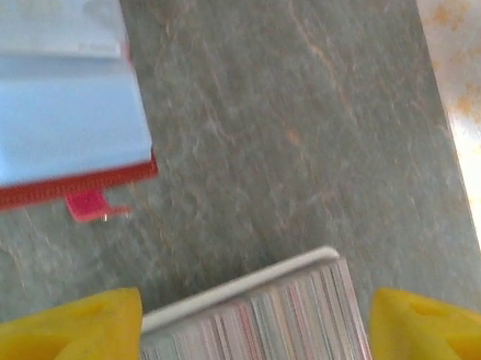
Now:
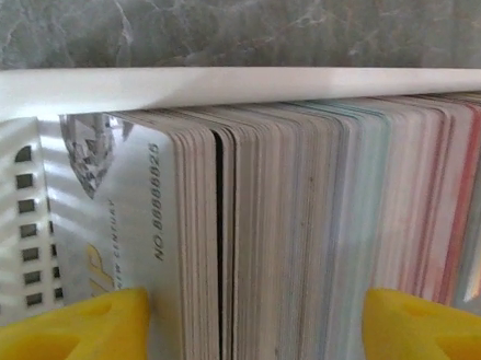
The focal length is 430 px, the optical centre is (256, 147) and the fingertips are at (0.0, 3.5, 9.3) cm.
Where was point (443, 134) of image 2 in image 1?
[217, 327]
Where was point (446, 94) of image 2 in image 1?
[233, 297]
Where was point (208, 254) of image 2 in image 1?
out of view
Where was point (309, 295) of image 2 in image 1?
out of view
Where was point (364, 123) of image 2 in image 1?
[157, 343]
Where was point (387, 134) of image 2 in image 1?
[174, 344]
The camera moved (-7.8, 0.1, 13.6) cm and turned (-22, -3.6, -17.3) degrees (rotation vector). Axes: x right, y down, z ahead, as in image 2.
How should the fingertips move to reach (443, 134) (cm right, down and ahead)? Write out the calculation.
In image 1: (217, 327)
Lens distortion: small
Without the rotation = (217, 327) rotated by (22, 3.6, 17.3) degrees = (222, 140)
Parallax in x = 222 - 443 = -221 px
Pixels from centre = 222 - 256 = -34 px
Depth = (focal length · move right - pixels from centre · move ahead) / parallax = (430 · (-7.8) - (-34) · 13.6) / (-221) = (-3354 - (-462.4)) / (-221) = -2891.6 / (-221) = 13.1 cm
Right of the camera = (x - centre x) · depth / focal length = (443 - 256) · 13.1 / 430 = 5.7 cm
Down from the camera = (y - centre y) · depth / focal length = (134 - 147) · 13.1 / 430 = -0.4 cm
From the fingertips = (right, down, depth) - fingertips = (5.7, -0.4, 13.1) - (0.0, 3.5, 9.3) = (5.7, -3.9, 3.8) cm
Between the fingers? no
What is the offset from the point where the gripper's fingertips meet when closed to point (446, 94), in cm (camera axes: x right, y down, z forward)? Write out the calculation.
In image 1: (233, 297)
Lens distortion: small
Without the rotation = (233, 297) rotated by (22, 3.6, 17.3) degrees = (243, 120)
Parallax in x = 243 - 446 = -203 px
Pixels from centre = 243 - 256 = -13 px
Depth = (focal length · move right - pixels from centre · move ahead) / parallax = (430 · (-7.8) - (-13) · 13.6) / (-203) = (-3354 - (-176.8)) / (-203) = -3177.2 / (-203) = 15.7 cm
Right of the camera = (x - centre x) · depth / focal length = (446 - 256) · 15.7 / 430 = 6.9 cm
Down from the camera = (y - centre y) · depth / focal length = (94 - 147) · 15.7 / 430 = -1.9 cm
From the fingertips = (right, down, depth) - fingertips = (6.9, -1.9, 15.7) - (0.0, 3.5, 9.3) = (6.9, -5.4, 6.4) cm
Between the fingers? no
